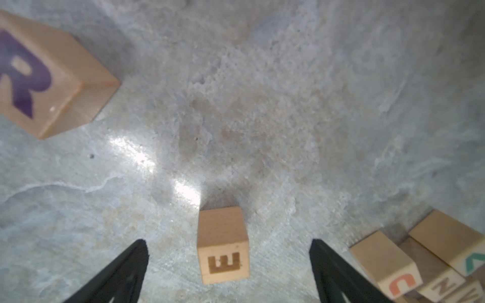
Input: Jaw opening for the block at pixel column 223, row 240? Measure in cm.
Output: 2.9
